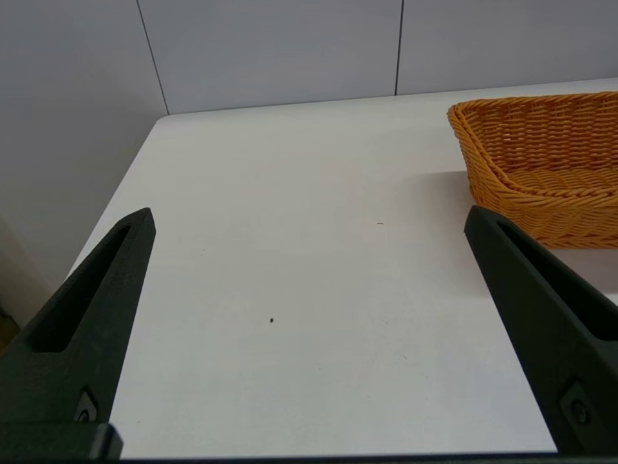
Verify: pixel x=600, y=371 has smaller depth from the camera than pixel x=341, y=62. Yep
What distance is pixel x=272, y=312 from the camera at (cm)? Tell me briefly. Looks like 37.1 cm.
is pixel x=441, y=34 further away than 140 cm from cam Nope
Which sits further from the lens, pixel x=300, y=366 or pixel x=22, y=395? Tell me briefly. Pixel x=300, y=366, I'd say.
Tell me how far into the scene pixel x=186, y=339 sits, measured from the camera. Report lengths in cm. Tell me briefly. 35.2 cm.
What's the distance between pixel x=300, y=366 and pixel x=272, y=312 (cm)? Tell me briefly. ~6.1 cm
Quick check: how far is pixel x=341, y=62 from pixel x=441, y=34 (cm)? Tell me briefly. They're about 16.1 cm apart.
